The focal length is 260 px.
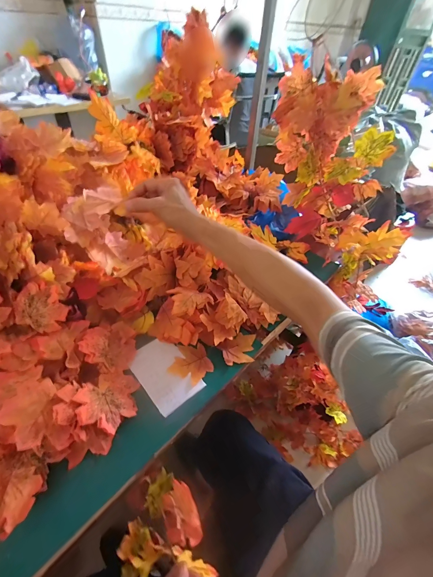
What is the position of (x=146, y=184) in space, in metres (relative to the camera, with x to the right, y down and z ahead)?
(-0.113, -0.167, 0.419)

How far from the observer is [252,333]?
553 millimetres

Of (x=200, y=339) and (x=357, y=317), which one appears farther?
(x=200, y=339)

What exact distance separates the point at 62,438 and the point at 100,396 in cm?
6.8

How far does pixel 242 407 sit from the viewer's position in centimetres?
107.5

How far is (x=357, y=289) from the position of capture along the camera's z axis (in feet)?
2.670

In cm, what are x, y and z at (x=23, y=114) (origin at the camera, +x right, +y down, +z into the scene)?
(-116.6, -104.9, 156.8)

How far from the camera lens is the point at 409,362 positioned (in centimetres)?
25.4

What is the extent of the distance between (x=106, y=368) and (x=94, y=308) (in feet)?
0.459

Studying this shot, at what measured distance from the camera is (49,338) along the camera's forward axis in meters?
0.431

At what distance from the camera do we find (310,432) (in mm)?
1019

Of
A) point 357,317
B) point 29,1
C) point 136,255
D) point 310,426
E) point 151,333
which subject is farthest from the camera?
point 29,1

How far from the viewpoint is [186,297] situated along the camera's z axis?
48.3 centimetres

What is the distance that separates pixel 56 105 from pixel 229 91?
4.567 ft

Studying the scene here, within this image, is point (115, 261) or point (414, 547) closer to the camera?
point (414, 547)

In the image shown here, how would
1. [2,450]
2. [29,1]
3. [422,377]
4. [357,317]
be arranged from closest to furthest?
[422,377] < [357,317] < [2,450] < [29,1]

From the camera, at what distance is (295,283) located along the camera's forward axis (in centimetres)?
36.1

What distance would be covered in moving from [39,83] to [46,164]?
172.8cm

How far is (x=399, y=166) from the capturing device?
1.596m

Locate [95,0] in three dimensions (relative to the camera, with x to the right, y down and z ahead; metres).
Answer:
(-0.788, -1.877, 1.693)

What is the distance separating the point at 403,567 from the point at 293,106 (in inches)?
29.13

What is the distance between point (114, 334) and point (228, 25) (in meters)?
2.073

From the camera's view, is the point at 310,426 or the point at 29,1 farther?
the point at 29,1
